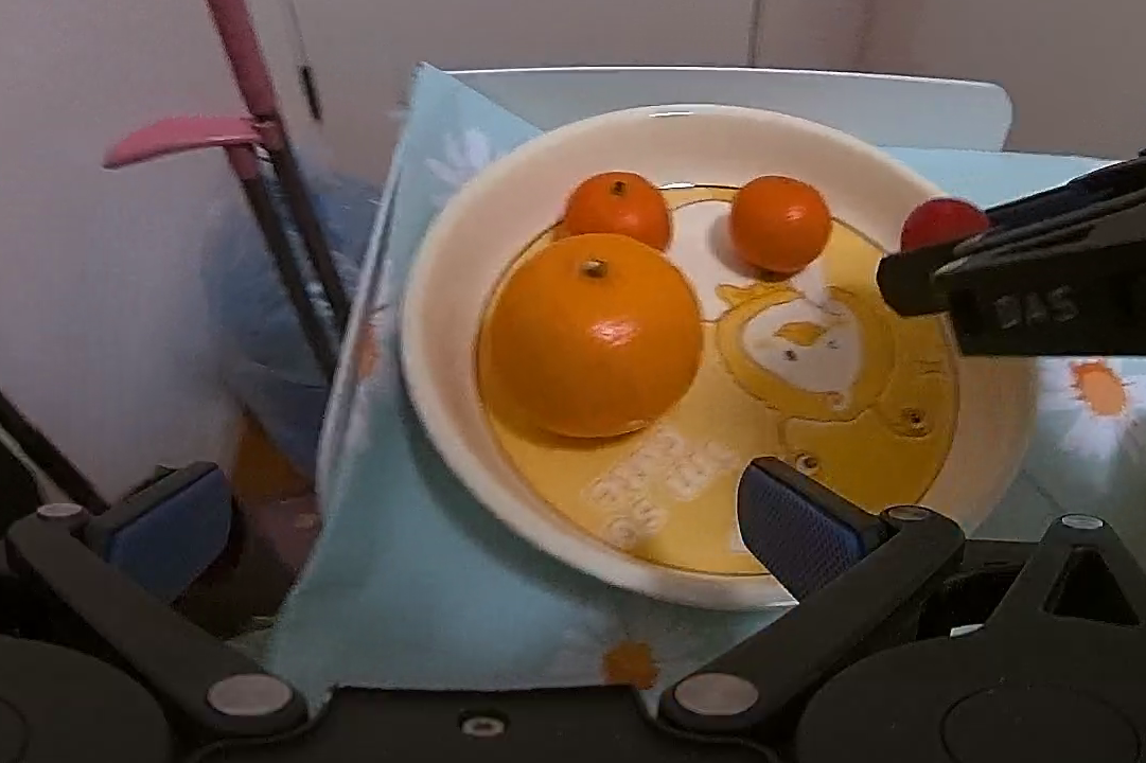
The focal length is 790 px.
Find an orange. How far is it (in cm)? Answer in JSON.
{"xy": [597, 340], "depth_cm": 20.4}
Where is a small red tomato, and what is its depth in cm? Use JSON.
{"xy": [938, 220], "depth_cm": 19.9}
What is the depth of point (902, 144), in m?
0.319
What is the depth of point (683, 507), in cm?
21.3
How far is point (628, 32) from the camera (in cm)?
122.5
